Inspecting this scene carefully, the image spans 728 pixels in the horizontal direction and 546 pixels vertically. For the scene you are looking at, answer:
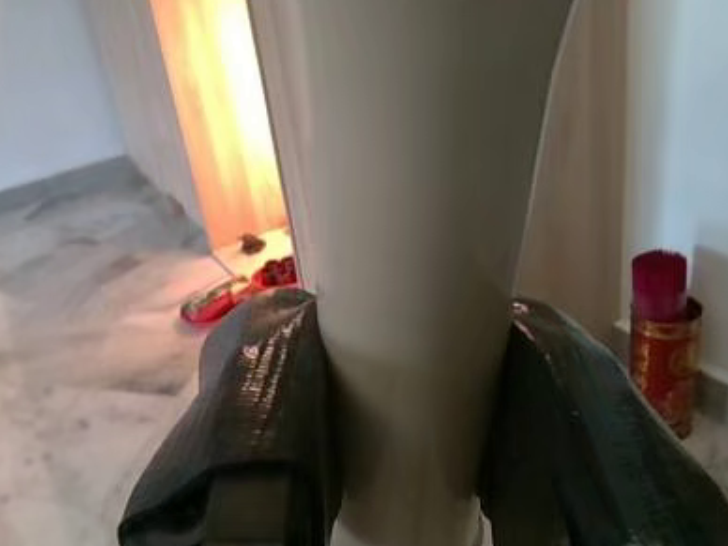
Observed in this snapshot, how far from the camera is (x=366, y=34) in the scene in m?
0.061

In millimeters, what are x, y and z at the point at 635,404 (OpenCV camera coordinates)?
(25, 12, 71)

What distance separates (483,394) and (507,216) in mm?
21

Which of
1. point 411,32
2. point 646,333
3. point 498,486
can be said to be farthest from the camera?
point 646,333

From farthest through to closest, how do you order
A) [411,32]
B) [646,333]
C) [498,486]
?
[646,333] → [498,486] → [411,32]

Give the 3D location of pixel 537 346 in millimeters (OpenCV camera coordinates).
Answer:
(17, 7, 76)

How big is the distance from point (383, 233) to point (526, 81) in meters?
0.018

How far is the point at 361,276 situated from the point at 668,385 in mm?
1166

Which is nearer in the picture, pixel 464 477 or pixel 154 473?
pixel 154 473

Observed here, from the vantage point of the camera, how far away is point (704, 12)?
1.016 meters

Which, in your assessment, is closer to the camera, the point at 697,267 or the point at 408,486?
the point at 408,486

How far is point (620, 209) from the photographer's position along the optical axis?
125.6cm

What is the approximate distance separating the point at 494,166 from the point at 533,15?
0.013 metres

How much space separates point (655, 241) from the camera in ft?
3.991

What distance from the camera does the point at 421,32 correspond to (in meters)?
0.060

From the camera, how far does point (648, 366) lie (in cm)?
113.3

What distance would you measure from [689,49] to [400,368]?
3.655ft

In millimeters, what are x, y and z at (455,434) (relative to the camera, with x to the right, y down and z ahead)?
(10, 18, 84)

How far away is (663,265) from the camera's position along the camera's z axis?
109.2cm

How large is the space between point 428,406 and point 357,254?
20 millimetres

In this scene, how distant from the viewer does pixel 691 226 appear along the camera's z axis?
3.756ft

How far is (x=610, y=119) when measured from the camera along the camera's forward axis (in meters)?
1.173

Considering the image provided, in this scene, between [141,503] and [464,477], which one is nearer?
[141,503]
